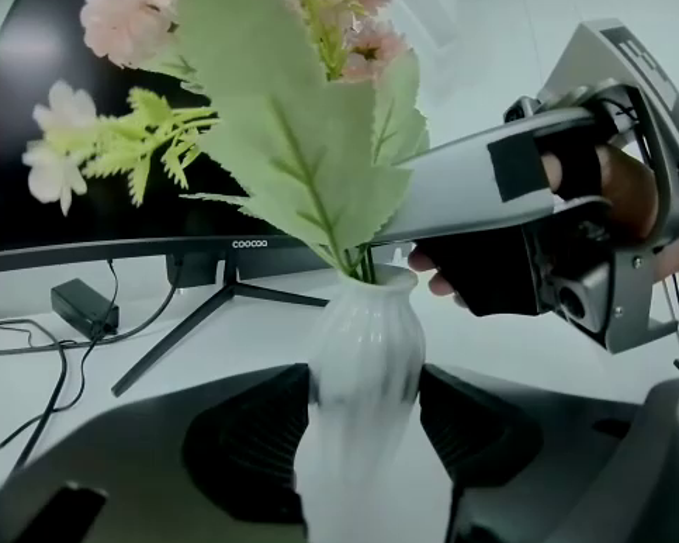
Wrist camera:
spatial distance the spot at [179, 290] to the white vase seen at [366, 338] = 13.9 inches
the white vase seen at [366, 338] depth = 2.9 inches
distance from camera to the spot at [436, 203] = 2.4 inches
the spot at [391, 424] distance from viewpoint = 3.3 inches
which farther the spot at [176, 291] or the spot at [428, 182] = The spot at [176, 291]
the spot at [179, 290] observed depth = 12.0 inches
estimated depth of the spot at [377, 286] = 2.9 inches
